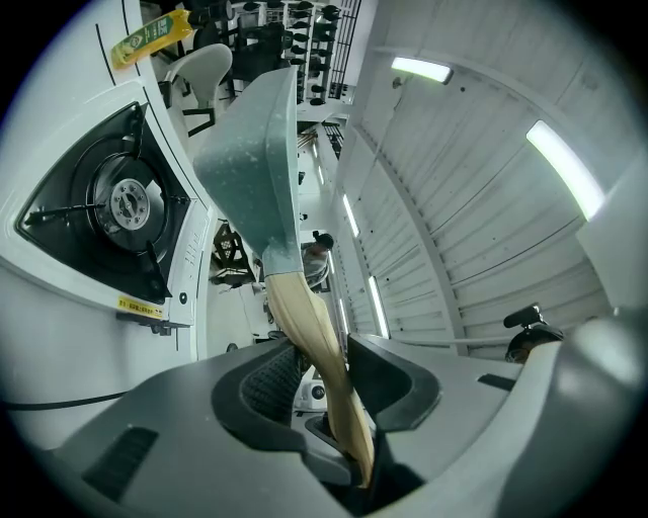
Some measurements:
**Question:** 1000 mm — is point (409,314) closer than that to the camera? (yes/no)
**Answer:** no

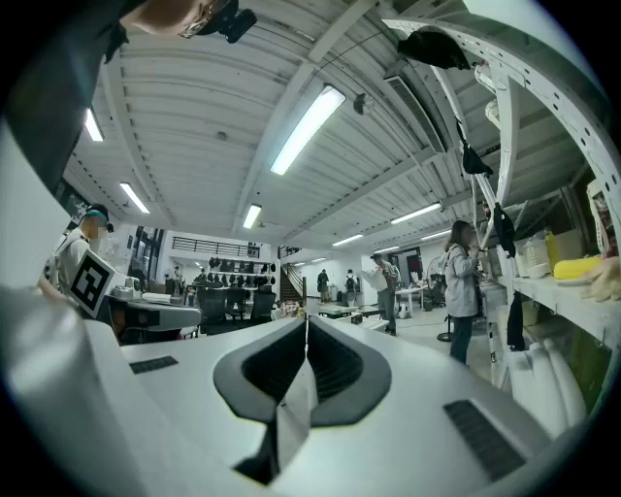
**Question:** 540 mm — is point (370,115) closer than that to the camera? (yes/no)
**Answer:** no

